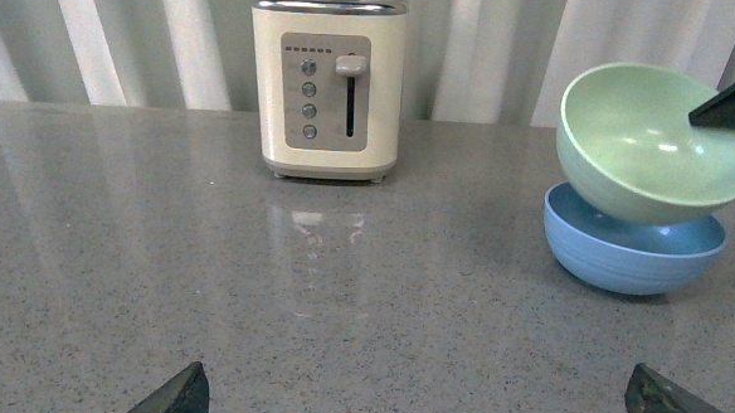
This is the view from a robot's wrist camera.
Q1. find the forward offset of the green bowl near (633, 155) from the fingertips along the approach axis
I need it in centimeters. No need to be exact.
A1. 32 centimeters

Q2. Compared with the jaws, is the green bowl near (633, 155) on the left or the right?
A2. right

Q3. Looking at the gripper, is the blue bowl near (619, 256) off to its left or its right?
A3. right

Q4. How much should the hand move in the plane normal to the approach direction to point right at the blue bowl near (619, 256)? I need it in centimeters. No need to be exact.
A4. 16 centimeters right / 9 centimeters down

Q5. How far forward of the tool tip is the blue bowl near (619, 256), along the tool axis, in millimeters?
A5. 223 millimeters

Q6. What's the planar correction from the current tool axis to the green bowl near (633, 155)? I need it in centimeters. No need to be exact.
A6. 21 centimeters right / 5 centimeters down

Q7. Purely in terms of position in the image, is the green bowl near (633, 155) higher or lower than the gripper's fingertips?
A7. higher

